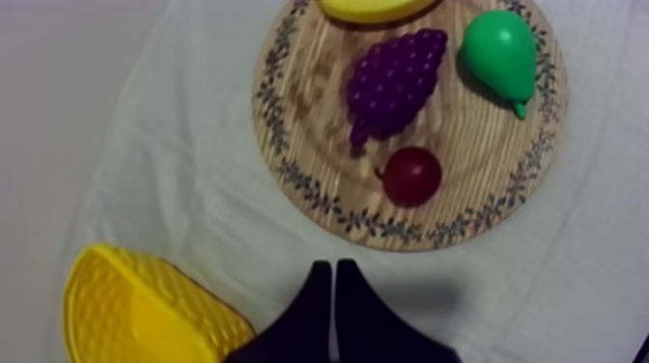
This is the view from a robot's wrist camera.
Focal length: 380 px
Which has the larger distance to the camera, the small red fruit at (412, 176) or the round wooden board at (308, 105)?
round wooden board
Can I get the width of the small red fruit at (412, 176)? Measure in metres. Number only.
0.056
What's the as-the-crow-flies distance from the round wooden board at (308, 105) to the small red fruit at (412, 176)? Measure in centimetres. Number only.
14.4
